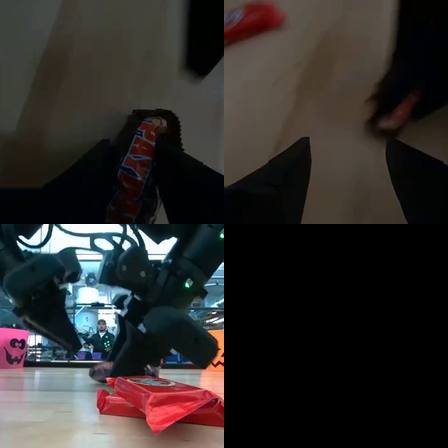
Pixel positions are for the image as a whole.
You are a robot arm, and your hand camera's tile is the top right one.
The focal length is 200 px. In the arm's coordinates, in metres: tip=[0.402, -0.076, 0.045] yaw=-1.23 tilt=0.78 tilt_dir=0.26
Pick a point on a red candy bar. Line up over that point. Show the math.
Red candy bar: pixel (226, 28)
Going straight down, the gripper lands at: (342, 164)
Gap right in the picture ≈ -0.101 m
Gap up in the picture ≈ 0.113 m
Picture right, in the arm's axes = (cos(yaw), sin(yaw)) = (cos(-1.23), sin(-1.23)) = (0.334, -0.942)
Picture up, in the arm's axes = (-sin(yaw), cos(yaw)) = (0.942, 0.334)
Move = gap right × picture right + gap up × picture up = -0.101 × (0.334, -0.942) + 0.113 × (0.942, 0.334) = (0.073, 0.133) m
New position = tip + move = (0.402, -0.076) + (0.073, 0.133) = (0.475, 0.057) m
Distance to move = √(0.073² + 0.133²) = 0.152 m
Lined up to begin with (within 0.02 m)? 0.152 ≥ 0.02, so no
